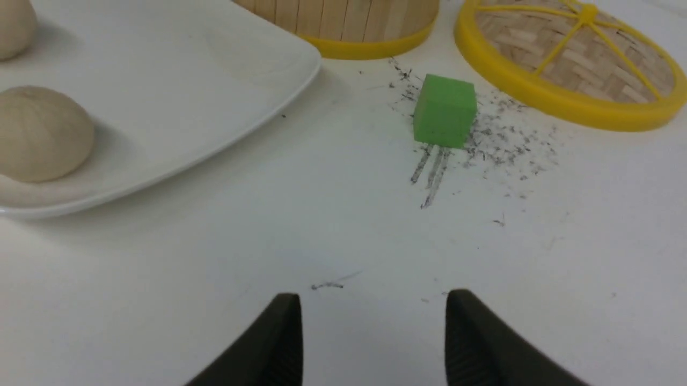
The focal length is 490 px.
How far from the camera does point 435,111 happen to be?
0.33 metres

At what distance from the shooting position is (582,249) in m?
0.30

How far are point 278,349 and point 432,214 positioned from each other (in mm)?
219

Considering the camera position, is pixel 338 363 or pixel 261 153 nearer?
pixel 338 363

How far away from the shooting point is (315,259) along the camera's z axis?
0.26 metres

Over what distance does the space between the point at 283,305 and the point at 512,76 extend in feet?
1.17

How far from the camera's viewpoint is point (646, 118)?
0.40 m

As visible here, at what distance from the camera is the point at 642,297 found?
0.925 feet

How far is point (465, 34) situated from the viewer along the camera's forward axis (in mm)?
444

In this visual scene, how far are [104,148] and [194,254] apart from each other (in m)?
0.09

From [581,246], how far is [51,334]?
0.941ft

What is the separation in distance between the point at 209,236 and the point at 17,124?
10.2 centimetres

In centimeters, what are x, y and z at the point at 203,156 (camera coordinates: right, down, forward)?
(-8.3, -2.5, 26.9)

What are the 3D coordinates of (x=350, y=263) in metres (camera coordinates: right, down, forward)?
(-0.002, 0.033, 0.262)

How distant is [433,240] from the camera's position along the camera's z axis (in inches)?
11.19

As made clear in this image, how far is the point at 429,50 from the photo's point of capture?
17.52 inches

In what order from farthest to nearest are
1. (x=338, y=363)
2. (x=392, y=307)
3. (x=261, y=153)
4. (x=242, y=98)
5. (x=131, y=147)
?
(x=242, y=98) → (x=261, y=153) → (x=131, y=147) → (x=392, y=307) → (x=338, y=363)

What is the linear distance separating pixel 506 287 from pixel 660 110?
0.25 meters

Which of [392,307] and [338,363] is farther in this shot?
[392,307]

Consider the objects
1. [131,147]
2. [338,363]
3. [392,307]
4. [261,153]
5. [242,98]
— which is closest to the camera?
[338,363]

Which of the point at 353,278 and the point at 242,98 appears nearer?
the point at 353,278

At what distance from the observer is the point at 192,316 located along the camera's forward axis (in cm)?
22.4

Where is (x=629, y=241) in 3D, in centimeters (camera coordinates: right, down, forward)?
(17.6, 2.5, 31.3)
